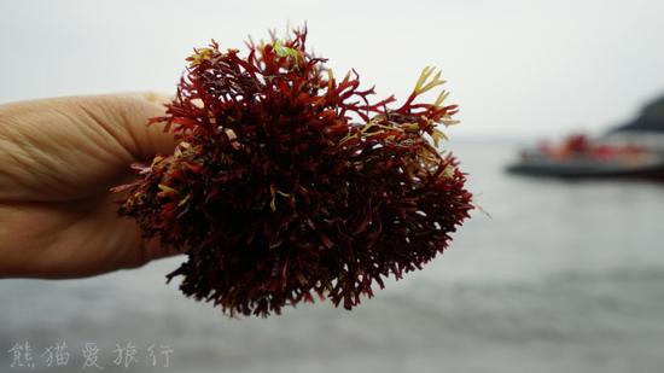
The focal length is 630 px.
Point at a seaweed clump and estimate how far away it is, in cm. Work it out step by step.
Location: (296, 180)
Edge pixels: (117, 187), (470, 194)
Span in the image = √((470 - 117)² + (194 - 187)²) = 353 px
Actual span ≈ 12.5 cm
Depth = focal length · actual span / span in the image = 630 · 12.5 / 353 = 22.3 cm
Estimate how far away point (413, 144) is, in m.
0.23
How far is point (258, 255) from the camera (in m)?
0.23
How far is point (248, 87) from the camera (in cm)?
21.9
